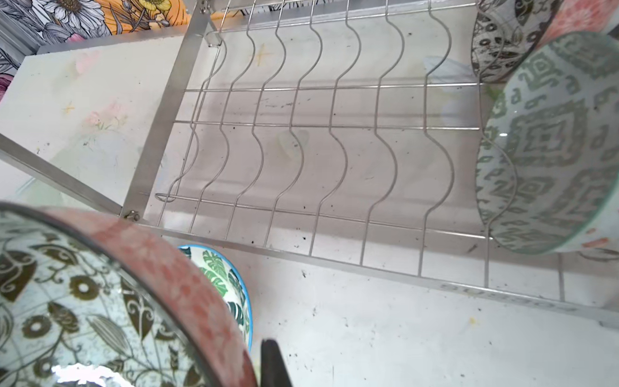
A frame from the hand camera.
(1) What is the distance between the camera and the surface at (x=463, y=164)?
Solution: 308 mm
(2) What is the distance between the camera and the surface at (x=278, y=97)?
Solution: 370 mm
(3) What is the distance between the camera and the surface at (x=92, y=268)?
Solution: 93 mm
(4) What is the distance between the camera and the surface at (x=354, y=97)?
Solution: 349 mm
